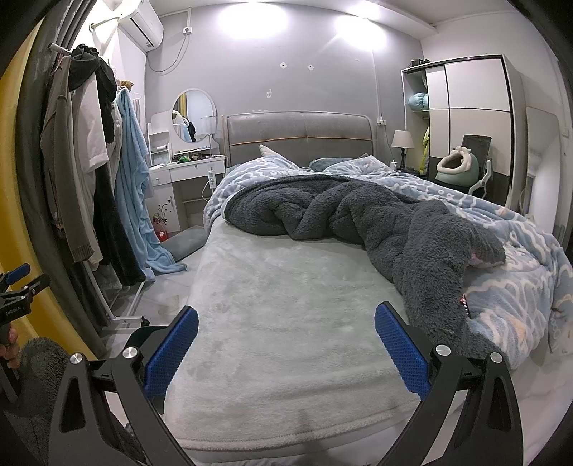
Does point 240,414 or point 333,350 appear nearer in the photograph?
point 240,414

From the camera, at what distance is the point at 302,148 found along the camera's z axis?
6.234ft

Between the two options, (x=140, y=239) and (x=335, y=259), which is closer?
(x=335, y=259)

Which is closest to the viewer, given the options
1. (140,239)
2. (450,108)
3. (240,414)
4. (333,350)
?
(240,414)

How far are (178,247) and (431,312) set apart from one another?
1.65 m

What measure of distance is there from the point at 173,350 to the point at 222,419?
194 millimetres

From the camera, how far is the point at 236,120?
1761mm

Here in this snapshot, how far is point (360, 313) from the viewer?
0.35 metres

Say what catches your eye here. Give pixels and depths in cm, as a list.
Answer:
- pale plush sheet (287, 298): 40.4 cm
- crumpled dark grey fleece blanket (376, 222): 47.7 cm

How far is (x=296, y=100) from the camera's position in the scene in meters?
1.87

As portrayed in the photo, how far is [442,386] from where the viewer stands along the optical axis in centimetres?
4.5

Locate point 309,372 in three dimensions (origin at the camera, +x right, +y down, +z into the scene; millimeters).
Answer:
(30, 170, 248)

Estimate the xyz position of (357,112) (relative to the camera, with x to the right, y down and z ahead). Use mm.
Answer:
(784, -1419, 2021)

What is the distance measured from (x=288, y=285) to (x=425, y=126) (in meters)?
2.97

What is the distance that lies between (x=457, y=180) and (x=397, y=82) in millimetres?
1607

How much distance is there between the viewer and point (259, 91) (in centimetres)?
177.0

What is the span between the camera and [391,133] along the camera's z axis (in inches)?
85.67

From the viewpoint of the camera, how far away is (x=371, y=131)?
79.18 inches
